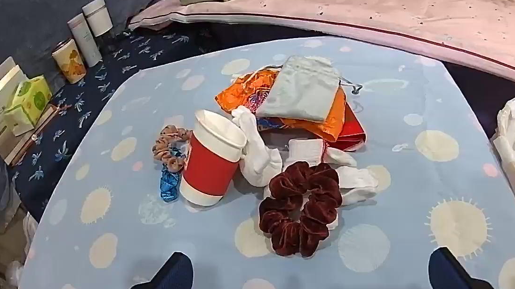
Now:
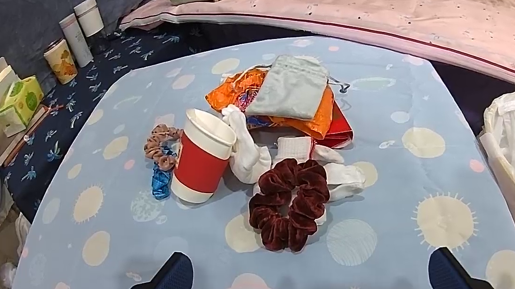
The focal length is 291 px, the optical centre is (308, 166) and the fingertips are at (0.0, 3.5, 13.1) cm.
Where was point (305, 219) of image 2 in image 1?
[317, 224]
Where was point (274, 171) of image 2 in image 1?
[285, 174]
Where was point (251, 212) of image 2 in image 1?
[261, 216]
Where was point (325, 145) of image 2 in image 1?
[337, 148]
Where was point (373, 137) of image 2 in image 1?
[385, 140]
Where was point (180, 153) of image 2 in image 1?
[189, 154]
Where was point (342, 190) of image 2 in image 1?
[354, 194]
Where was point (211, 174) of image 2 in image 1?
[221, 176]
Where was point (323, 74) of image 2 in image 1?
[335, 75]
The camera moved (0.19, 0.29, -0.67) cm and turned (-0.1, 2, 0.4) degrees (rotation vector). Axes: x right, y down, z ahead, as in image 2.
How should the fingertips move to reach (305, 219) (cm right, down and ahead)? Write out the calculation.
In image 1: (317, 224)
Lens distortion: small
Corrected for the turn = (317, 224) rotated by (0.1, -2, -0.4) degrees = (307, 223)
Parallax in y = 223 - 219 = 4 px, too small to triangulate
Depth by eye ≈ 24.1 cm
Right of the camera = (x - centre x) × depth / focal length = (305 - 308) × 24.1 / 291 = -0.2 cm
Down from the camera = (y - centre y) × depth / focal length = (219 - 166) × 24.1 / 291 = 4.4 cm
Offset = (right, down, depth) - fingertips = (-0.2, 4.4, 24.1) - (0.0, 3.5, 13.1) = (-0.2, 0.9, 11.0) cm
Is that point where the fingertips would close? no
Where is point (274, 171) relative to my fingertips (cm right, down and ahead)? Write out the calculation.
In image 1: (285, 174)
Lens distortion: small
Corrected for the turn = (285, 174) rotated by (0.1, -2, -0.4) degrees = (275, 174)
Parallax in y = 174 - 171 = 3 px, too small to triangulate
Depth by eye ≈ 26.8 cm
Right of the camera = (x - centre x) × depth / focal length = (274 - 308) × 26.8 / 291 = -3.1 cm
Down from the camera = (y - centre y) × depth / focal length = (171 - 166) × 26.8 / 291 = 0.5 cm
Offset = (right, down, depth) - fingertips = (-3.1, 0.5, 26.8) - (0.0, 3.5, 13.1) = (-3.1, -3.0, 13.7) cm
Is that point where the fingertips would close? no
